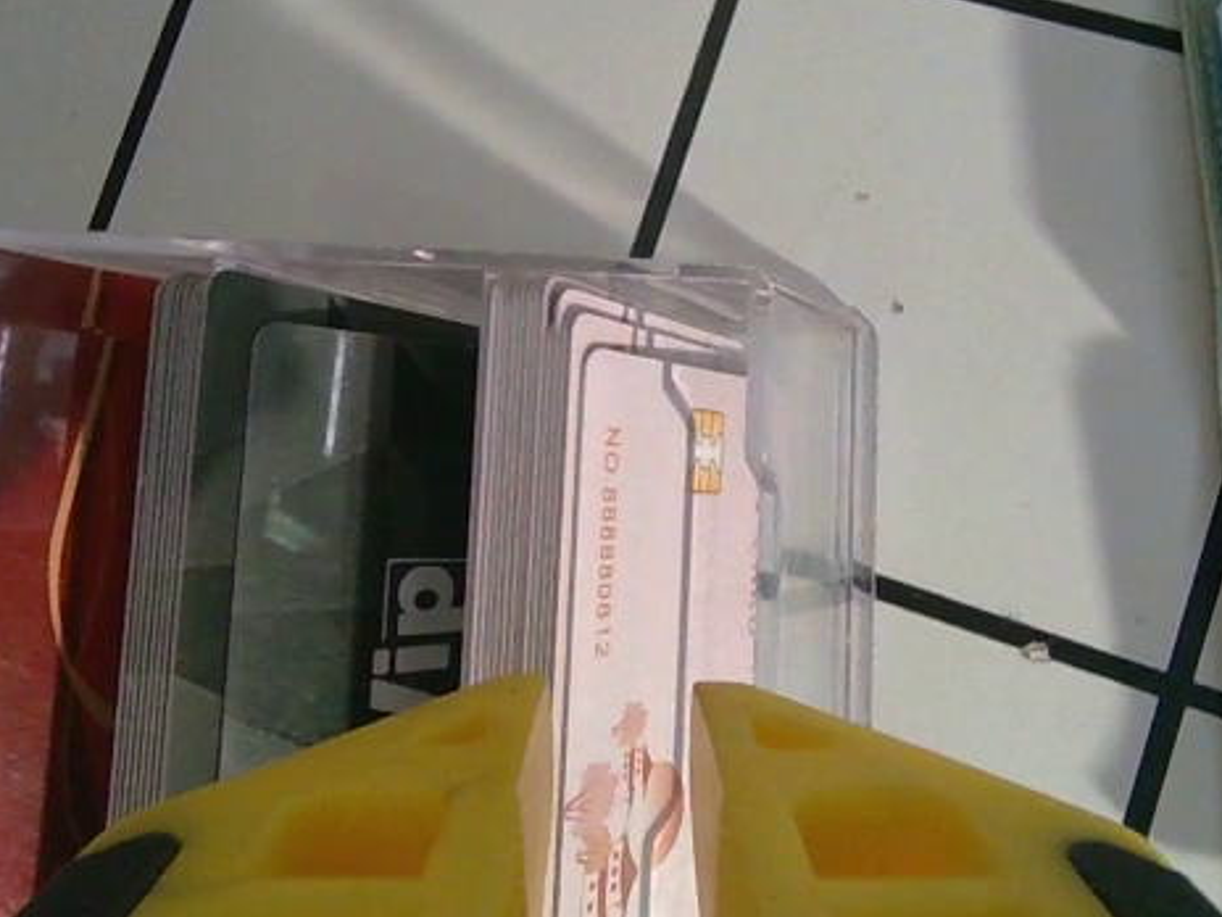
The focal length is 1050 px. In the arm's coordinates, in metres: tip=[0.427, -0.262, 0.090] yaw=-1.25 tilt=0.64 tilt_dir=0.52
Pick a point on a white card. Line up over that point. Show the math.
White card: at (649, 507)
Spot straight below the gripper: (656, 681)
Error right in the image ≈ -0.001 m
Error up in the image ≈ 0.022 m
Image right, in the arm's axes = (cos(yaw), sin(yaw)) = (cos(-1.25), sin(-1.25)) = (0.315, -0.949)
Image up, in the arm's axes = (-sin(yaw), cos(yaw)) = (0.949, 0.315)
Move = error right × image right + error up × image up = -0.001 × (0.315, -0.949) + 0.022 × (0.949, 0.315) = (0.021, 0.008) m
New position = tip + move = (0.427, -0.262) + (0.021, 0.008) = (0.448, -0.254) m
Length of the move = √(0.021² + 0.008²) = 0.022 m
Lined up before moving (within 0.02 m)? 0.022 ≥ 0.02, so no
